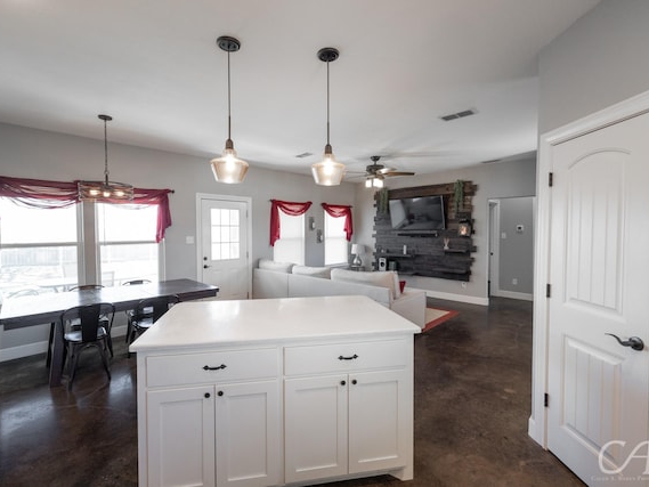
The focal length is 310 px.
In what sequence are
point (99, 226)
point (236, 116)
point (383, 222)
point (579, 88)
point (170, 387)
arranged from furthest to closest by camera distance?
point (383, 222)
point (99, 226)
point (236, 116)
point (579, 88)
point (170, 387)

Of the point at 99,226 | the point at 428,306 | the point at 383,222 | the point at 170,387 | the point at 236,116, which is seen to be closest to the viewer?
the point at 170,387

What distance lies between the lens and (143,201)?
13.9 feet

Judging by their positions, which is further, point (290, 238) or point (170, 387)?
point (290, 238)

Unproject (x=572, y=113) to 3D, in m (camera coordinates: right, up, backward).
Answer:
(1.44, 0.76, -1.86)

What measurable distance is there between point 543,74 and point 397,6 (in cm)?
114

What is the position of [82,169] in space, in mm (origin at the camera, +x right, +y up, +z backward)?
(-3081, 943, -3814)

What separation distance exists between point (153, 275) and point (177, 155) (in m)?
1.86

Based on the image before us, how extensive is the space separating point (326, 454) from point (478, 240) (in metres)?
5.33

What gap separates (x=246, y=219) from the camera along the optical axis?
567 cm

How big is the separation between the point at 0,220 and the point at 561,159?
17.2 ft

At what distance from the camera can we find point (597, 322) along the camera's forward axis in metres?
1.72

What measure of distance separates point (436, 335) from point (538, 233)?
2.51m

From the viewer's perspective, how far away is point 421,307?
4.39 m

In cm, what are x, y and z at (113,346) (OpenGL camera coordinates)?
(-263, -128, -375)

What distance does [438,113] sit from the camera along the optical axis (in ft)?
10.8

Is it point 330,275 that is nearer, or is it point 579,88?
point 579,88

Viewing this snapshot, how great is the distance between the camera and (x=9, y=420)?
2.26 m

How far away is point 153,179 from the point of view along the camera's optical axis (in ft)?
14.6

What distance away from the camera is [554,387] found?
2.00 m

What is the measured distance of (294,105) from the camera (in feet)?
9.94

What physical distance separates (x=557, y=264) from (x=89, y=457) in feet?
10.4

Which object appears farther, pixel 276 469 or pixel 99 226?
pixel 99 226
